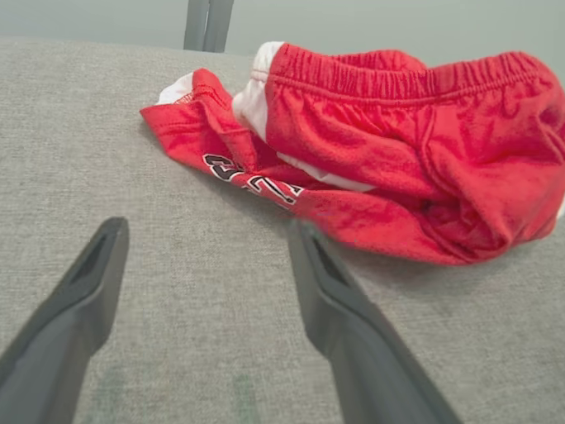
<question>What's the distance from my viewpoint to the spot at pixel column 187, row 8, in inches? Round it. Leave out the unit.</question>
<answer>24</answer>
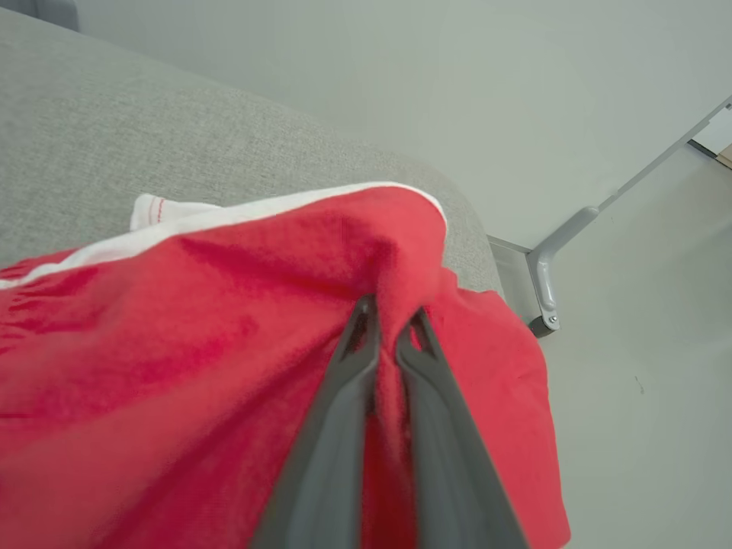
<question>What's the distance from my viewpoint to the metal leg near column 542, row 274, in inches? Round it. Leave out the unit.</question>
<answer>33</answer>
